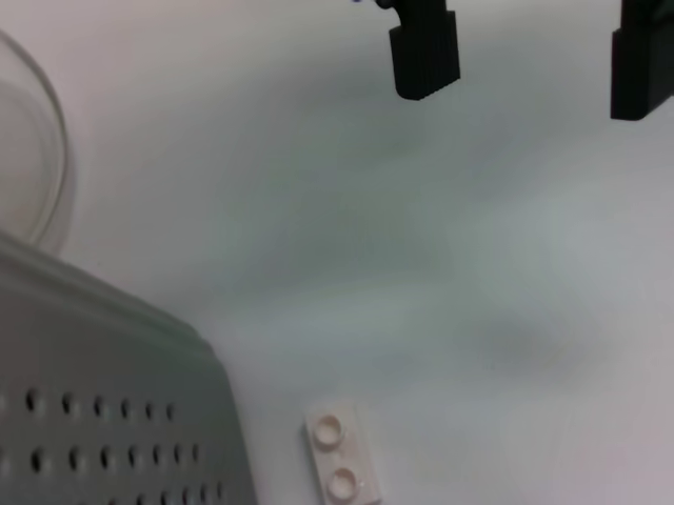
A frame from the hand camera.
- Is the white brick at <342, 467> nearer to the camera than pixel <215, 215>, or the other way round?
(A) the white brick at <342, 467>
(B) pixel <215, 215>
- (A)
- depth of pixel <537, 291>
(A) 7.9 inches
(B) 3.9 inches
(C) 16.1 inches
- (A)
- Measure how far the white brick at <342, 467> and pixel <508, 380> are from each other.
(A) 1.2 inches
(B) 0.4 inches
(C) 0.7 inches
(D) 2.2 inches
- (D)
- What's the range from the camera to pixel <496, 487>?
(A) 5.2 inches
(B) 7.5 inches
- (B)
